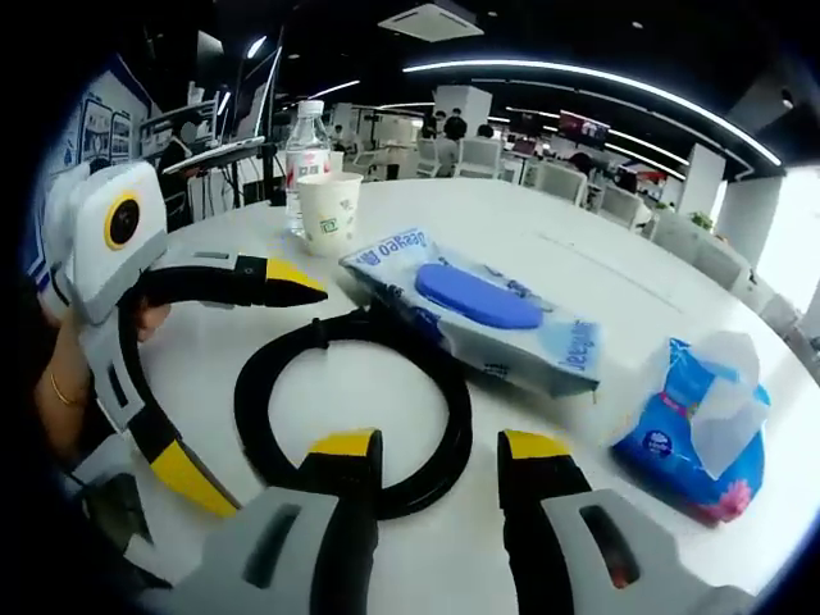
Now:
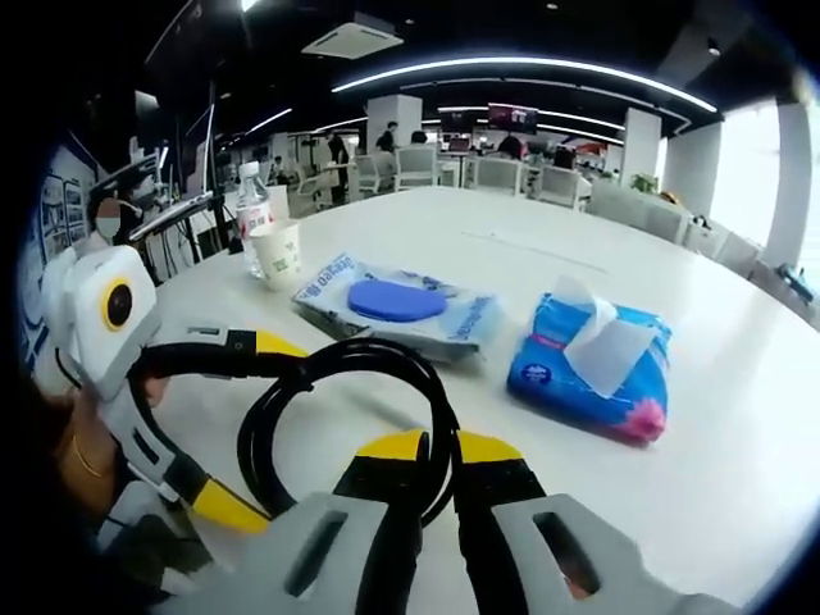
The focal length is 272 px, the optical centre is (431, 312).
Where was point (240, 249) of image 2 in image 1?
[283, 202]
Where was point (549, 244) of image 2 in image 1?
[628, 268]
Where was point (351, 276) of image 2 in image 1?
[423, 254]
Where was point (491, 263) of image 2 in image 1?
[577, 277]
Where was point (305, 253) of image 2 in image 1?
[362, 219]
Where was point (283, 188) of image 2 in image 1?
[340, 154]
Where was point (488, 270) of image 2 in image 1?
[576, 286]
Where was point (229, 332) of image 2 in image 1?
moved
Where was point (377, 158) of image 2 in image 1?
[439, 144]
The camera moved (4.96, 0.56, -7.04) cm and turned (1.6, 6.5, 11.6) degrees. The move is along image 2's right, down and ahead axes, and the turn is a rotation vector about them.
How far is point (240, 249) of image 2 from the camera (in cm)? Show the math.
In image 1: (283, 202)
Lens distortion: too large to triangulate
Depth ≈ 48.0 cm
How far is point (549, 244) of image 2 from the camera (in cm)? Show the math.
In image 1: (628, 268)
Lens distortion: too large to triangulate
Depth ≈ 51.0 cm
